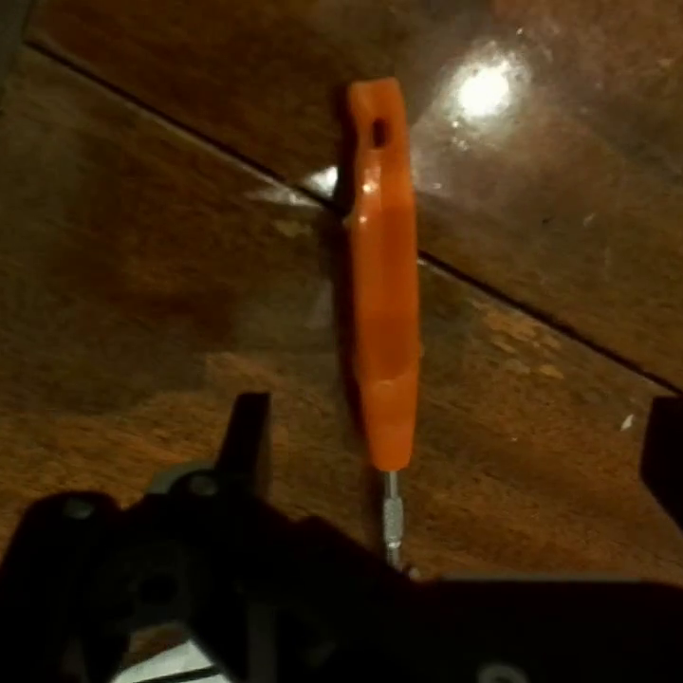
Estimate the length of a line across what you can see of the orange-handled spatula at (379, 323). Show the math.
Actual span ≈ 1.8 cm
Opposite edges: (351, 325), (420, 321)
Span in pixels = sqrt((420 - 351)^2 + (325 - 321)^2) = 69 px
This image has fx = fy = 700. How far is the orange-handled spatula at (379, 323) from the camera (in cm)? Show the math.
Distance from the camera = focal length * actual span / span in pixels = 700 * 1.8 / 69 = 18.3 cm
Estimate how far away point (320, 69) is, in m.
0.164
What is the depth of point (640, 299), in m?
0.210
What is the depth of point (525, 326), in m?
0.205
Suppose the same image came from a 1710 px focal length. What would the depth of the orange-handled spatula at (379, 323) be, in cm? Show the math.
Distance from the camera = focal length * actual span / span in pixels = 1710 * 1.8 / 69 = 44.6 cm
